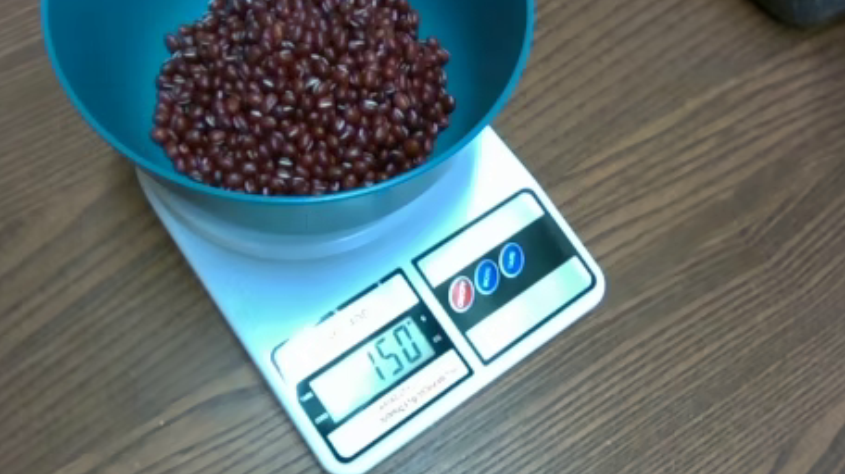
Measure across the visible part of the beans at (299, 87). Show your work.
Physical size ≈ 12.3 cm
Endpoints: (156, 87), (445, 87)
Apparent size = 445 − 156 = 289 px
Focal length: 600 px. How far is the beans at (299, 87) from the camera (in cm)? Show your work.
Depth = focal length × physical size / apparent size = 600 × 12.3 / 289 = 25.5 cm
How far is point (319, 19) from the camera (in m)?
0.25
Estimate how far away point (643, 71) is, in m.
0.33
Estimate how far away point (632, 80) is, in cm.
32.6
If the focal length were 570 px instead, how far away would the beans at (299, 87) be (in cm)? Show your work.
Depth = focal length × physical size / apparent size = 570 × 12.3 / 289 = 24.3 cm
